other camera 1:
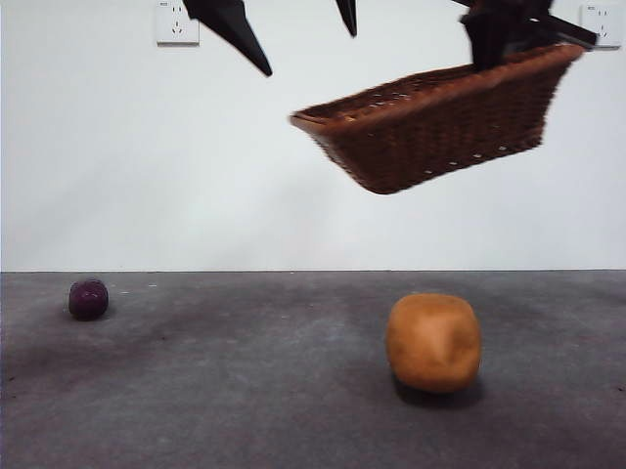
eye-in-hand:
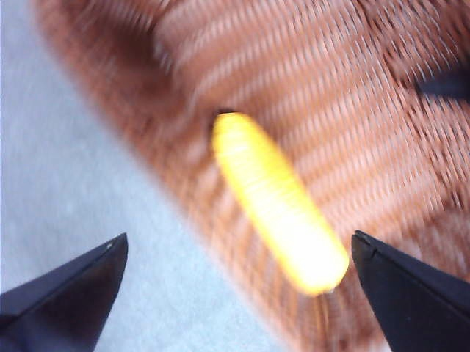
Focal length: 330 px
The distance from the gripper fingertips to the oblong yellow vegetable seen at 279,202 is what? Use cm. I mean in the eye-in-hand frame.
14.9 cm.

